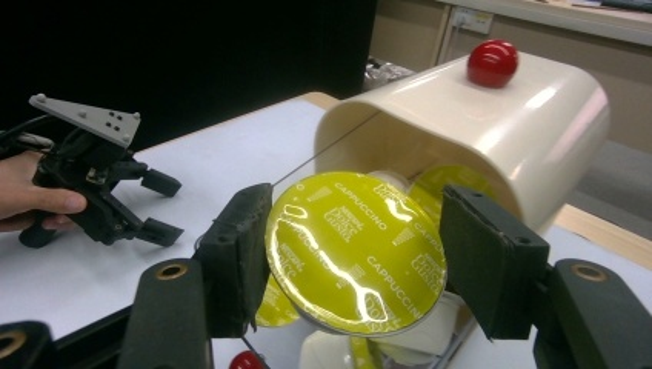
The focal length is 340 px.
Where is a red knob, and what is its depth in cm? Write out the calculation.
Pixel: (492, 65)
Endpoints: (492, 40), (492, 86)
Apparent span = 86 − 40 = 46 px
Physical span ≈ 2.4 cm
Distance from the camera = focal length × physical span ÷ apparent span = 340 × 2.4 ÷ 46 = 17.7 cm
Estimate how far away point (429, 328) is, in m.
0.15
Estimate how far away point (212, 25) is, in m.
0.95
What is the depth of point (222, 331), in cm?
7.5
